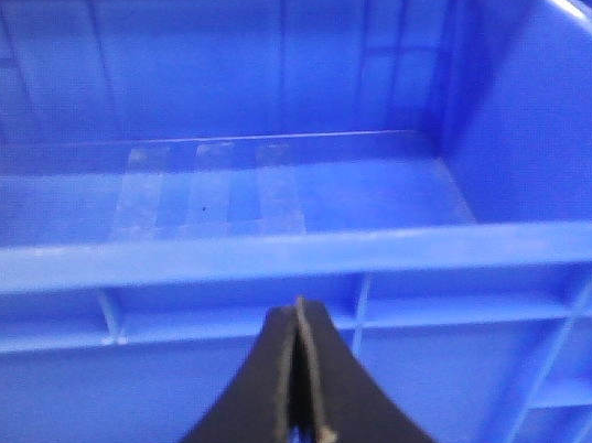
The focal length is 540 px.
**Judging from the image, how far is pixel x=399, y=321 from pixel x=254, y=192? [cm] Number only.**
27.0

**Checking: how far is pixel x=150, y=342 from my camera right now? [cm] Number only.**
15.4

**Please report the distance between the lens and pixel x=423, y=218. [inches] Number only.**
15.7

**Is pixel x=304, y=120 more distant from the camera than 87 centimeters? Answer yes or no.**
no

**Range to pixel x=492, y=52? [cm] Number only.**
35.6

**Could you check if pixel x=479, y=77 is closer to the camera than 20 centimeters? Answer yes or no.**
no

